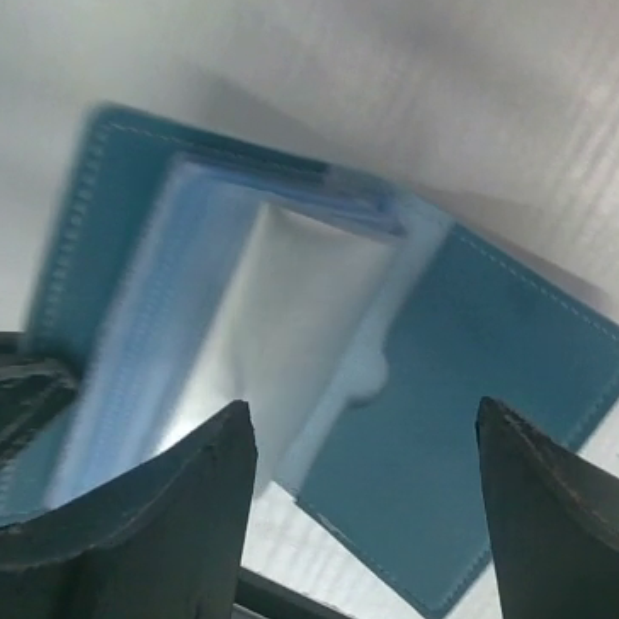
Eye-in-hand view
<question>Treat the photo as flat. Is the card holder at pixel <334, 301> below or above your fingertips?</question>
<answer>Above.</answer>
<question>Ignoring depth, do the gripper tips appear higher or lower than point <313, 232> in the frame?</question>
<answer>Lower.</answer>
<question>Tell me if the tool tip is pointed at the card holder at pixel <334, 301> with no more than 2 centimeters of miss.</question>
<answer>Yep.</answer>
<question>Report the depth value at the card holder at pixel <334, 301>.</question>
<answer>About 16.2 centimeters.</answer>
